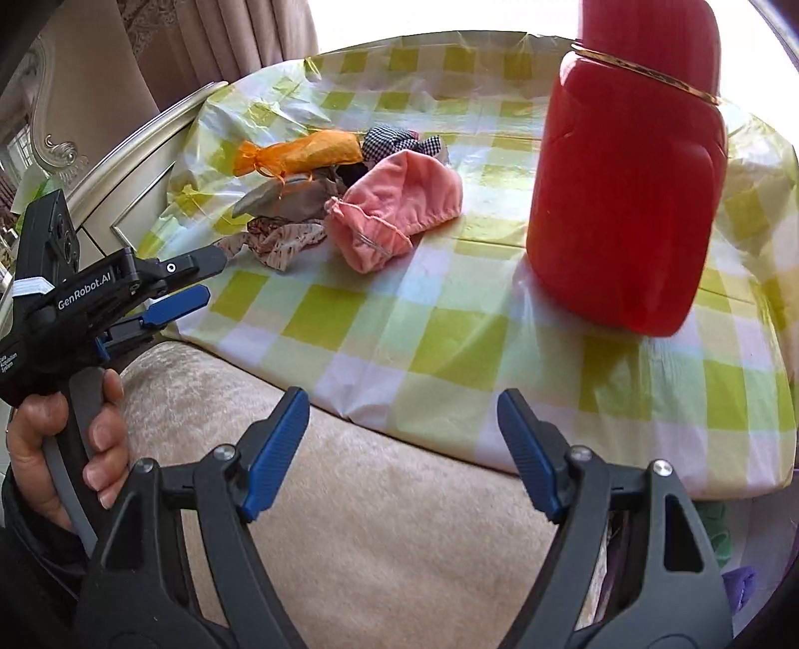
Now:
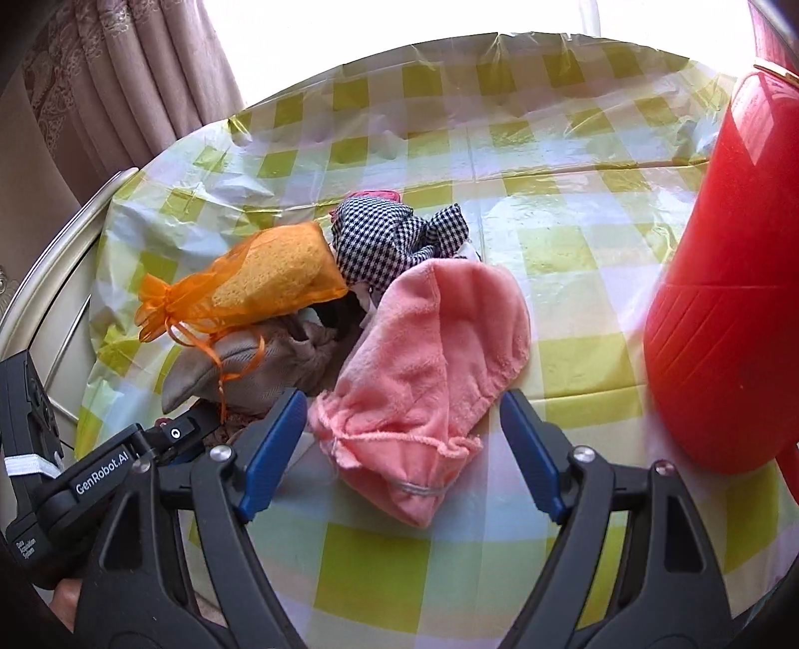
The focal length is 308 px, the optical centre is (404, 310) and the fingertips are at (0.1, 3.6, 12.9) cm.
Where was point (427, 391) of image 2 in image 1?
[386, 204]
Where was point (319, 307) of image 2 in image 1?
[345, 172]
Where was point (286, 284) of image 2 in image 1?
[332, 152]
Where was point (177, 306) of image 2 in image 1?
[263, 157]
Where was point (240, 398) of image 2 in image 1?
[286, 210]
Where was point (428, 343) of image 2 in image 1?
[393, 185]
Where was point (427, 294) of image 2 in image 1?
[400, 164]
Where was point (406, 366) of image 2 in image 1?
[379, 189]
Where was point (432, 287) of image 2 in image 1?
[403, 161]
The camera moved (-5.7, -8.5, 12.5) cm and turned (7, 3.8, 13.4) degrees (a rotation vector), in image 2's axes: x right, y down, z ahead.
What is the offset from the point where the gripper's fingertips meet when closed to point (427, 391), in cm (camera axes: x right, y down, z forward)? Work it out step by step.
In image 1: (386, 204)
Lens distortion: too large to triangulate
Depth by eye ≈ 12.7 cm
Right of the camera = (x - centre x) × depth / focal length = (427 - 404) × 12.7 / 308 = 0.9 cm
Down from the camera = (y - centre y) × depth / focal length = (391 - 310) × 12.7 / 308 = 3.3 cm
Offset = (right, down, depth) - fingertips = (0.9, 3.3, 12.7) - (0.1, 3.6, 12.9) = (0.8, -0.3, -0.2) cm
Between the fingers? yes
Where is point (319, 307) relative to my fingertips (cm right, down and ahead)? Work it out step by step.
In image 1: (345, 172)
Lens distortion: too large to triangulate
Depth by eye ≈ 17.4 cm
Right of the camera = (x - centre x) × depth / focal length = (319 - 404) × 17.4 / 308 = -4.8 cm
Down from the camera = (y - centre y) × depth / focal length = (307 - 310) × 17.4 / 308 = -0.2 cm
Offset = (right, down, depth) - fingertips = (-4.8, -0.2, 17.4) - (0.1, 3.6, 12.9) = (-4.9, -3.8, 4.5) cm
Between the fingers? no
